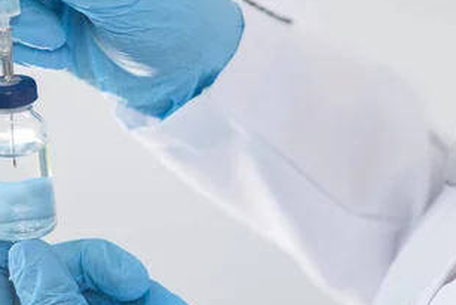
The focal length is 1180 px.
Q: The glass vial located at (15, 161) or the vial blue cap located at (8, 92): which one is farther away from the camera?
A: the glass vial
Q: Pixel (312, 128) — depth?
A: 47.5 centimeters
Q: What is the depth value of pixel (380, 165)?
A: 47.7 centimeters
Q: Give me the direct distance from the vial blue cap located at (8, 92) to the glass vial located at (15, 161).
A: 7.0 centimeters
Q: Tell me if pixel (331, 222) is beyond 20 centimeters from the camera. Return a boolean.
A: true
